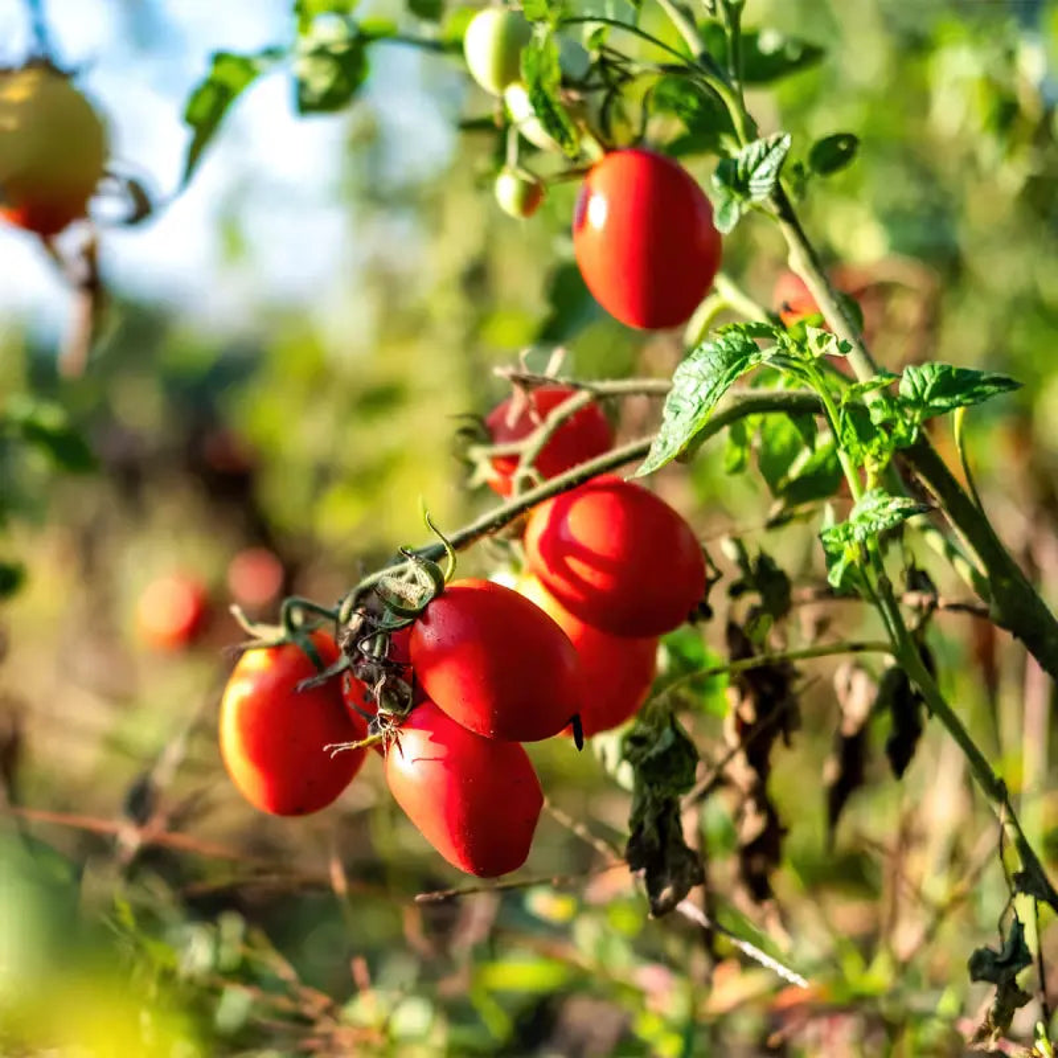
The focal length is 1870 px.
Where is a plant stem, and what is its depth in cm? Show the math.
Pixel: (603, 466)
Edges: (353, 589), (813, 394)
Size in pixels = sqrt((813 - 353)**2 + (589 - 394)**2) = 500 px
True size ~ 15.5 cm
Depth = focal length * true size / size in pixels = 1870 * 15.5 / 500 = 58.0 cm
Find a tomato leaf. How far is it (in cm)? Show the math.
Pixel: (660, 807)
Edges: (655, 706), (665, 913)
Size in pixels = sqrt((665 - 655)**2 + (913 - 706)**2) = 207 px
True size ~ 6.6 cm
Depth = focal length * true size / size in pixels = 1870 * 6.6 / 207 = 59.6 cm
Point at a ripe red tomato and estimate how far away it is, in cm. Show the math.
Pixel: (616, 557)
Edges: (532, 511), (697, 601)
Size in pixels = sqrt((697 - 532)**2 + (601 - 511)**2) = 188 px
True size ~ 5.9 cm
Depth = focal length * true size / size in pixels = 1870 * 5.9 / 188 = 58.7 cm
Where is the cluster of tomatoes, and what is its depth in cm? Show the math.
Pixel: (474, 659)
Edges: (263, 810), (672, 512)
Size in pixels = sqrt((672 - 263)**2 + (810 - 512)**2) = 506 px
True size ~ 15.8 cm
Depth = focal length * true size / size in pixels = 1870 * 15.8 / 506 = 58.4 cm
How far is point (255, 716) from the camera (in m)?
0.597
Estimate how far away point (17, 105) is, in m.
0.743
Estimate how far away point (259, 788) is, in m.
0.609
